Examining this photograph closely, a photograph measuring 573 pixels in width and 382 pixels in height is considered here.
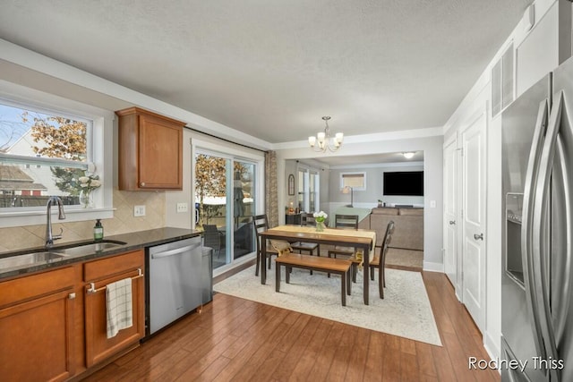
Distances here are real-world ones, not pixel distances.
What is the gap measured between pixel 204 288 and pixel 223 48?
2541mm

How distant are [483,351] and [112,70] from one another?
4148 millimetres

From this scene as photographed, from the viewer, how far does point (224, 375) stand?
1.90 meters

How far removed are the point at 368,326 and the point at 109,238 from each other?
8.97ft

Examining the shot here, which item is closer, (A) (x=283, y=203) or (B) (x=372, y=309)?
(B) (x=372, y=309)

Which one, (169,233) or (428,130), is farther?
(428,130)

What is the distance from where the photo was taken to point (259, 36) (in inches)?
72.3

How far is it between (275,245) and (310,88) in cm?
217

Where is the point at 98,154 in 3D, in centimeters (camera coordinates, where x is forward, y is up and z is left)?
(258, 37, 191)

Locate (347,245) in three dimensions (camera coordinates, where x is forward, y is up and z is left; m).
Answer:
(3.16, -0.68, -0.76)

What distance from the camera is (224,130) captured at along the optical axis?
4215mm

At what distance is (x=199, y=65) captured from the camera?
226 centimetres

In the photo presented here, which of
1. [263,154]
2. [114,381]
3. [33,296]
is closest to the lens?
[33,296]

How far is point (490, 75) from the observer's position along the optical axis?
2.19 m

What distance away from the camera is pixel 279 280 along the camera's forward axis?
3.46 metres

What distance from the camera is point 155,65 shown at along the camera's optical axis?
2.26 meters

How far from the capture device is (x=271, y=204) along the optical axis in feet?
17.9

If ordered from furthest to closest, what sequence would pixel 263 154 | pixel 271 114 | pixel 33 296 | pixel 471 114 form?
pixel 263 154
pixel 271 114
pixel 471 114
pixel 33 296

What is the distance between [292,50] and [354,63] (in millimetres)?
592

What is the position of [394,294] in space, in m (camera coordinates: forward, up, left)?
(3.36, -1.37, -1.43)

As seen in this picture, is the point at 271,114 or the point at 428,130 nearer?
the point at 271,114

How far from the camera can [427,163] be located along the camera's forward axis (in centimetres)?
441

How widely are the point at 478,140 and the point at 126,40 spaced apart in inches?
127
